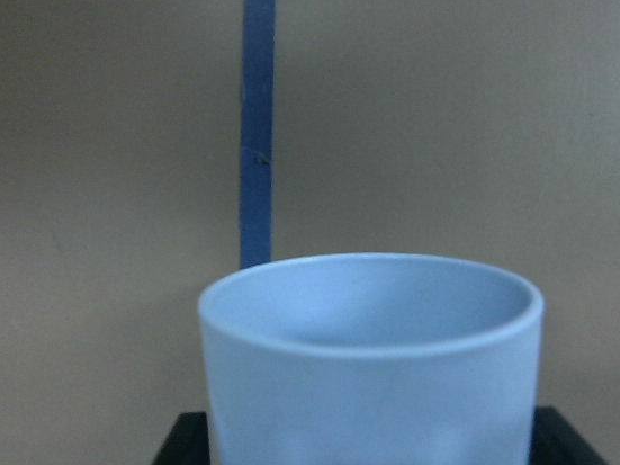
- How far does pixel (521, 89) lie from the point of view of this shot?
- 6.6 inches or so.
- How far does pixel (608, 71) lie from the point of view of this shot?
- 6.5 inches or so.
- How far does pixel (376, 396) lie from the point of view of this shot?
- 5.3 inches or so.
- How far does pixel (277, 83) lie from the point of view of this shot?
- 6.6 inches or so.
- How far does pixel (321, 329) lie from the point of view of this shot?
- 6.6 inches or so.
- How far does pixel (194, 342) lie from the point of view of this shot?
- 6.7 inches or so.
